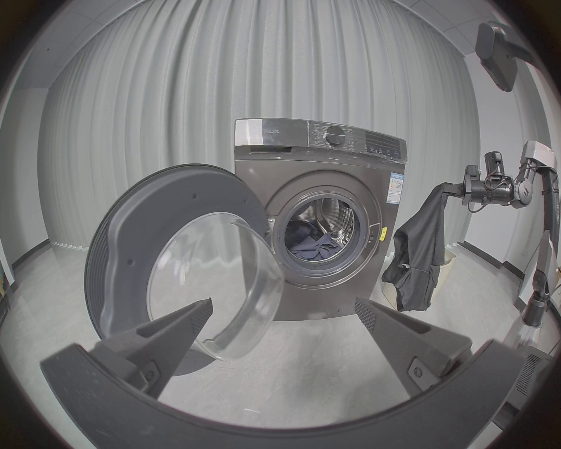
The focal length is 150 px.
How much greater is the camera distance to point (341,261) than to point (243,160), in cm? Reply in plain English.

Looks like 15.3 centimetres.

What's the camera depth reading for point (289,150), in cm? Reply in plain English.

41.2 centimetres, roughly.

Depth check: is point (262,186) in front of point (154,262) from the camera's point of view?

No

In this picture, how far from the camera is point (260,310), in cm? Reply in plain English.

Maybe 35.8 centimetres.

Need depth of point (354,207) from the camera. Give it in cm. Reply in plain English.

That's 48.1 centimetres.

Let me check the distance from point (289,150) to point (262,186). Give it in cm. Reply in plain English.

Around 13.1 centimetres, point to point.

